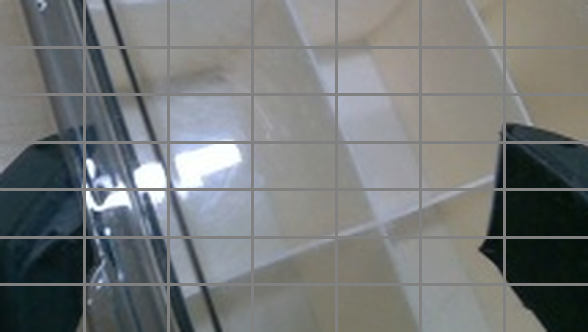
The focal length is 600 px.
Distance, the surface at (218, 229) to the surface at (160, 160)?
2.6 cm.

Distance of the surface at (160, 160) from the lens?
17.0 cm.

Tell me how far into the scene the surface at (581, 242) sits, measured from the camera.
8.0 cm.

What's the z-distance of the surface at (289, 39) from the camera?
14.8 cm.

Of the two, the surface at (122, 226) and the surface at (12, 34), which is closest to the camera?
The surface at (122, 226).

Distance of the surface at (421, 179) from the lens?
20.5 cm.

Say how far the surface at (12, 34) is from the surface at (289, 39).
8.2 cm.

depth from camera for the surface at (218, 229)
16.9 cm.

